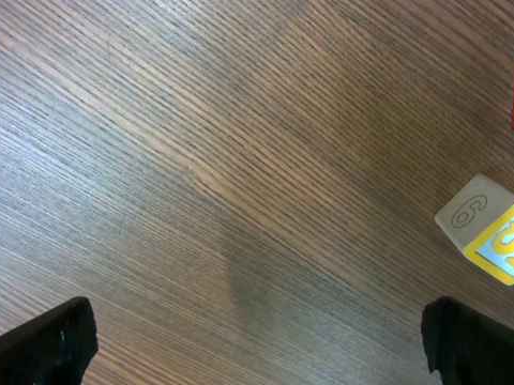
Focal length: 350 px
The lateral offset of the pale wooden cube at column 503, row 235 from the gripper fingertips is 9 cm to the right.
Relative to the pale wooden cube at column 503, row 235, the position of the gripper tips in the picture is lower.
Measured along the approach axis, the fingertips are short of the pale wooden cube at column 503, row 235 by 4 cm.
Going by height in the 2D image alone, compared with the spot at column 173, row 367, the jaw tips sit higher.
